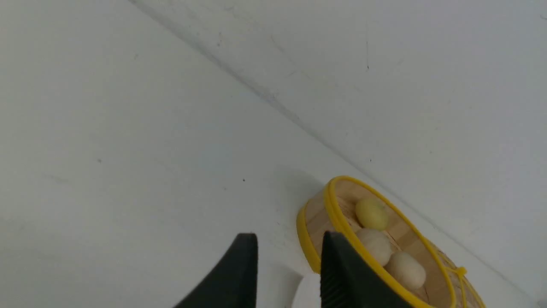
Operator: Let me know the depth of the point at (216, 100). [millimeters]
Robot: 631 millimeters
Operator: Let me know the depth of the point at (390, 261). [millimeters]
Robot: 512 millimeters
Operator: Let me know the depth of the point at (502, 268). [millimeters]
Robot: 1019 millimeters
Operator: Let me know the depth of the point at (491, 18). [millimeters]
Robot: 717 millimeters
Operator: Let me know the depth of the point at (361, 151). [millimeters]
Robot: 863 millimeters
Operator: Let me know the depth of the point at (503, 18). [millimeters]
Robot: 715 millimeters
